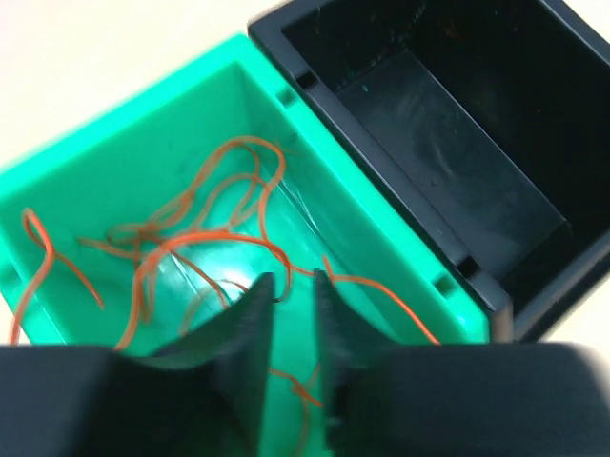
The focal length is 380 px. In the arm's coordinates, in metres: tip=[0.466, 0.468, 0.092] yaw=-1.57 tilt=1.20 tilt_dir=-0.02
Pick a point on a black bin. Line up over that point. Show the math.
Black bin: pixel (469, 105)
Going straight down, the gripper lands at: (291, 299)
Error right in the picture ≈ 0.105 m
Error up in the picture ≈ 0.114 m
Picture right, in the arm's axes = (cos(yaw), sin(yaw)) = (cos(-1.57), sin(-1.57)) = (0.001, -1.000)
Picture up, in the arm's axes = (-sin(yaw), cos(yaw)) = (1.000, 0.001)
Move = error right × picture right + error up × picture up = 0.105 × (0.001, -1.000) + 0.114 × (1.000, 0.001) = (0.114, -0.105) m
Target = tip + move = (0.466, 0.468) + (0.114, -0.105) = (0.580, 0.363) m
Distance to move = √(0.114² + (-0.105)²) = 0.155 m
Lined up before the move (within 0.02 m)? 0.155 ≥ 0.02, so no
